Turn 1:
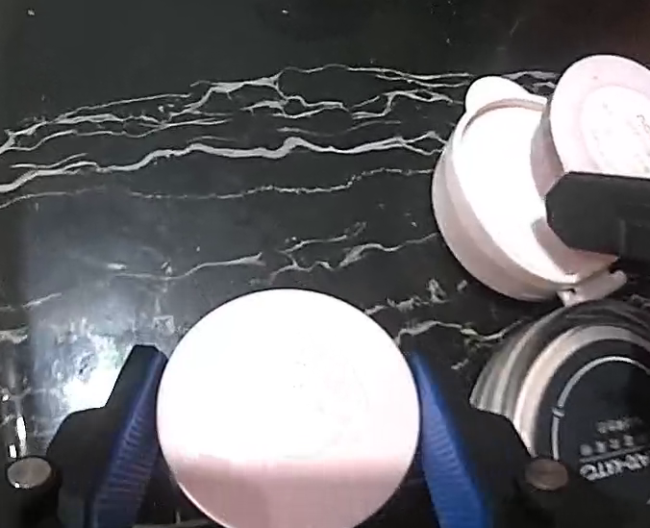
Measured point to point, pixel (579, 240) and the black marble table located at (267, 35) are 4.6 in apart.
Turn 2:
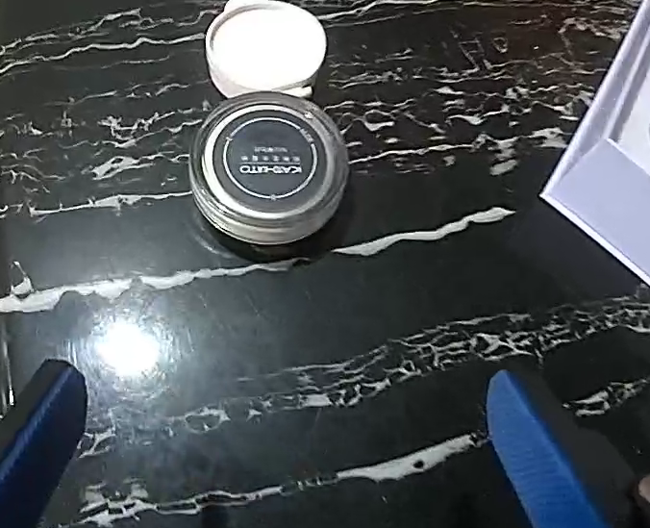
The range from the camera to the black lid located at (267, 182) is 9.6 in.
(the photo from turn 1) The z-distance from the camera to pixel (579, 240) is 5.1 in.
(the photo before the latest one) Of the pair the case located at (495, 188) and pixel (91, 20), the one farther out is pixel (91, 20).
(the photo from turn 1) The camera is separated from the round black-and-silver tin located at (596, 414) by 4.8 in.
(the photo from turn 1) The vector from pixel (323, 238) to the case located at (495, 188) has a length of 1.9 in.
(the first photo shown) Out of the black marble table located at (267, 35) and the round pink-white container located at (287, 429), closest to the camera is the round pink-white container.
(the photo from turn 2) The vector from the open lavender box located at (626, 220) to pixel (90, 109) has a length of 11.0 in.
